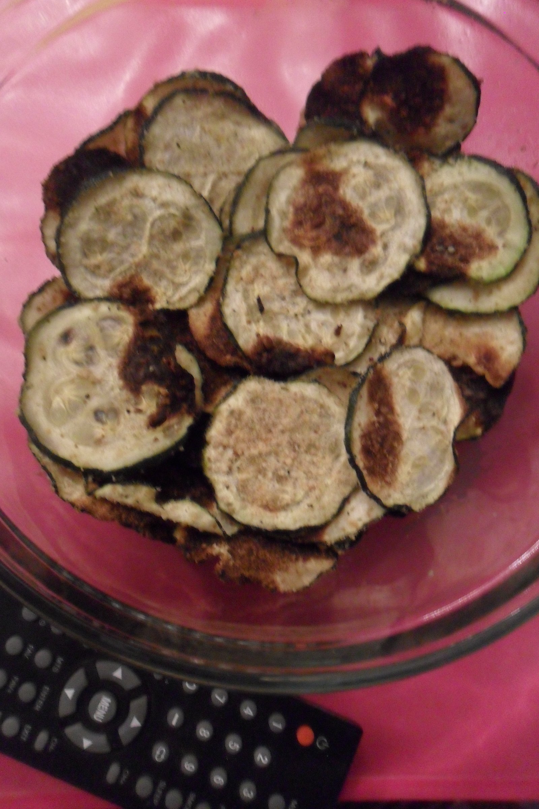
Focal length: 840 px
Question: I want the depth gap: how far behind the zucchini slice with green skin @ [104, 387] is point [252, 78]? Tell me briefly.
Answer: Looks like 66 mm.

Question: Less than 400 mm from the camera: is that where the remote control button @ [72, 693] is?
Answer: Yep.

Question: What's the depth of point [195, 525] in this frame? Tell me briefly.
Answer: Roughly 212 mm.

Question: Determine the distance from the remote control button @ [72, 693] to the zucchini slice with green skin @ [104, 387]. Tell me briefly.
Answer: 91 mm or so.

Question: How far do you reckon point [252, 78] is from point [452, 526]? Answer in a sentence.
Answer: It comes to 160 mm.

